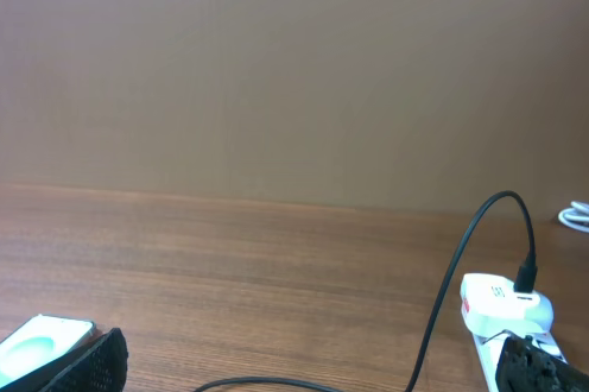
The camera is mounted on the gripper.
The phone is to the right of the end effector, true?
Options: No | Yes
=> No
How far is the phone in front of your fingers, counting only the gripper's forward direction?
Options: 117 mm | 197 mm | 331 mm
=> 197 mm
